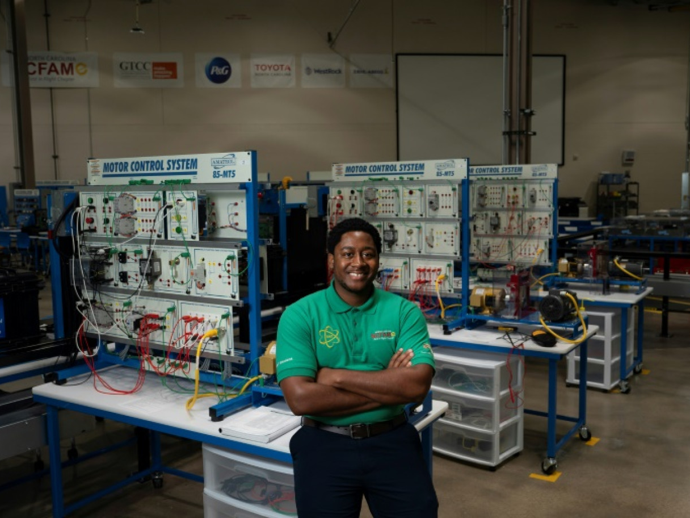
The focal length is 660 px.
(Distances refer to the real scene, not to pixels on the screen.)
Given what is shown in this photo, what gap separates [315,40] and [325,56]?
0.43m

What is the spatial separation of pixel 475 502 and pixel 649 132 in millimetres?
15353

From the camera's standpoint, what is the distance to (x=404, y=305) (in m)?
2.49

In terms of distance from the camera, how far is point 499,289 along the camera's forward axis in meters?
5.08

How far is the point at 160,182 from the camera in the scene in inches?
144

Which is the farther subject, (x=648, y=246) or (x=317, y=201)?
(x=648, y=246)

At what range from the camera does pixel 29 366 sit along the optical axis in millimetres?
3852

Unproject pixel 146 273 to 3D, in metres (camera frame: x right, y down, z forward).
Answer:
(-1.11, 0.08, 3.63)

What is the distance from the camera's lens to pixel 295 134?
1553cm

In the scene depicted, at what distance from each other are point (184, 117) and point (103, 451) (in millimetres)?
11627

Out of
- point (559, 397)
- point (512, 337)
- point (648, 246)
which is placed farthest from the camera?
point (648, 246)

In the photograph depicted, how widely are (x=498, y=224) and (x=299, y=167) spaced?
28.5 feet

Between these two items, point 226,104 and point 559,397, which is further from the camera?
point 226,104

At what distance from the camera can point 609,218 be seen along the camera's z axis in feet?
53.4

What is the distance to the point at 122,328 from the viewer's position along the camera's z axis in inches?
152

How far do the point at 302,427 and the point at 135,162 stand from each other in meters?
2.08

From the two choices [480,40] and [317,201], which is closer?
[317,201]

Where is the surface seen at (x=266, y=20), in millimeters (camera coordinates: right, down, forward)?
(-1820, -5548, 15265)

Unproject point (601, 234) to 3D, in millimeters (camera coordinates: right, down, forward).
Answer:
(3898, -376, 10069)

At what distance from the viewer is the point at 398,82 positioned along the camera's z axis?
52.0 feet

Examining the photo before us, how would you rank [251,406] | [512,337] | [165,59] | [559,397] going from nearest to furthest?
[251,406], [512,337], [559,397], [165,59]

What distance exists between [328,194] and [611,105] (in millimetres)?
13047

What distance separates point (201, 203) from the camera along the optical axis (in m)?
3.45
